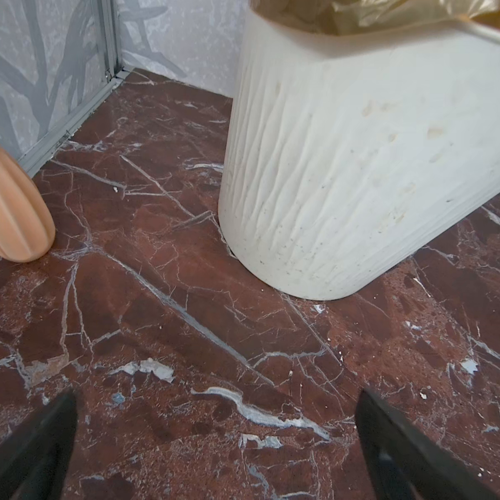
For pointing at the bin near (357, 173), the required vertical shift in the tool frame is up.
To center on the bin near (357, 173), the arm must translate right.
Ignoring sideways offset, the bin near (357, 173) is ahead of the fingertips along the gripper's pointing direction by 4.6 inches.
